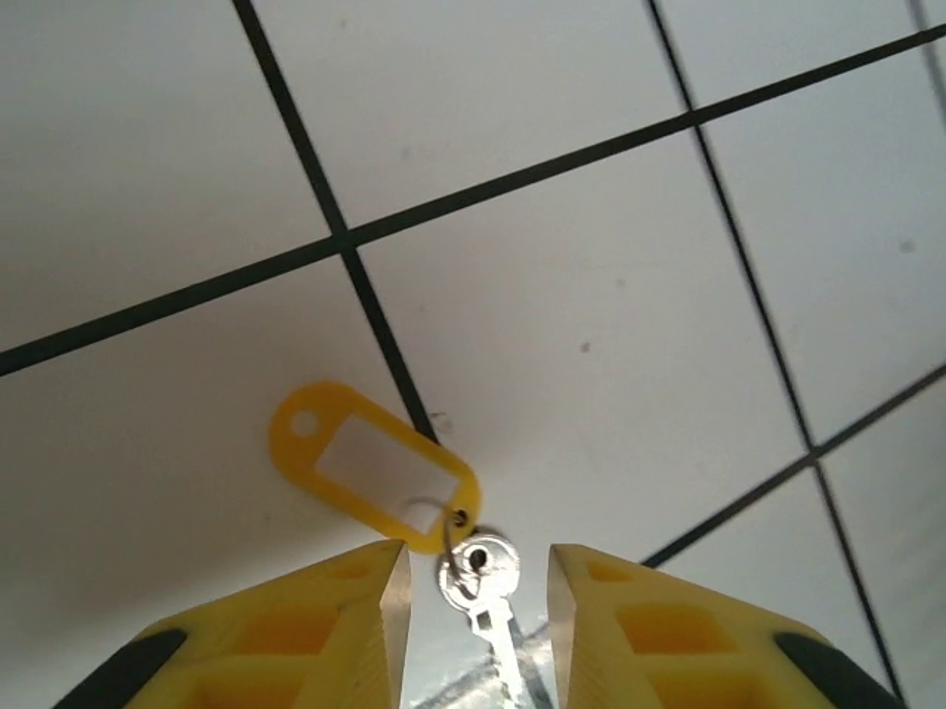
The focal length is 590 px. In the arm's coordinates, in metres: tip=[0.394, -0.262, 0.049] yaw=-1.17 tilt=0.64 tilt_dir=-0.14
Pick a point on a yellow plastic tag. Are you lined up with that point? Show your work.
Yellow plastic tag: pixel (370, 464)
Spot straight below the gripper: (420, 527)
Error right in the image ≈ -0.012 m
Error up in the image ≈ 0.014 m
Image right, in the arm's axes = (cos(yaw), sin(yaw)) = (cos(-1.17), sin(-1.17)) = (0.390, -0.921)
Image up, in the arm's axes = (-sin(yaw), cos(yaw)) = (0.921, 0.390)
Move = error right * image right + error up * image up = -0.012 * (0.390, -0.921) + 0.014 * (0.921, 0.390) = (0.008, 0.017) m
Target = tip + move = (0.394, -0.262) + (0.008, 0.017) = (0.402, -0.245) m
Length of the move = sqrt(0.008^2 + 0.017^2) = 0.019 m
Lined up (within 0.02 m)? 0.019 < 0.02, so yes
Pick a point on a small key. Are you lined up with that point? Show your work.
Small key: pixel (487, 581)
Spot straight below the gripper: (420, 527)
Error right in the image ≈ 0.015 m
Error up in the image ≈ -0.013 m
Image right, in the arm's axes = (cos(yaw), sin(yaw)) = (cos(-1.17), sin(-1.17)) = (0.390, -0.921)
Image up, in the arm's axes = (-sin(yaw), cos(yaw)) = (0.921, 0.390)
Move = error right * image right + error up * image up = 0.015 * (0.390, -0.921) + (-0.013) * (0.921, 0.390) = (-0.006, -0.019) m
Target = tip + move = (0.394, -0.262) + (-0.006, -0.019) = (0.388, -0.281) m
Length of the move = sqrt((-0.006)^2 + (-0.019)^2) = 0.01992 m
Lined up (within 0.02 m)? 0.01992 < 0.02, so yes
